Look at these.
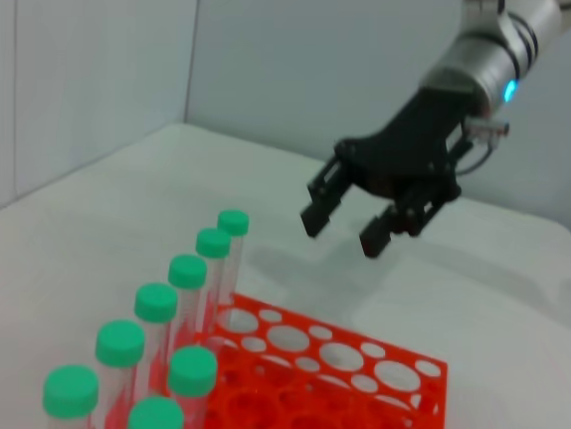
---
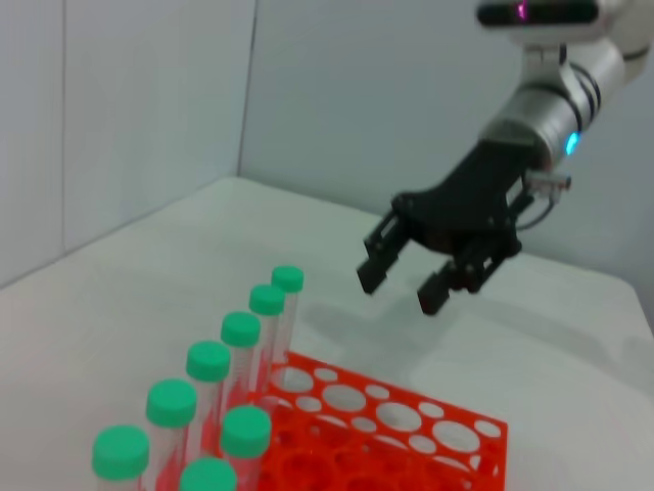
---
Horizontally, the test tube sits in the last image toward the left.
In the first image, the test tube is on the left.
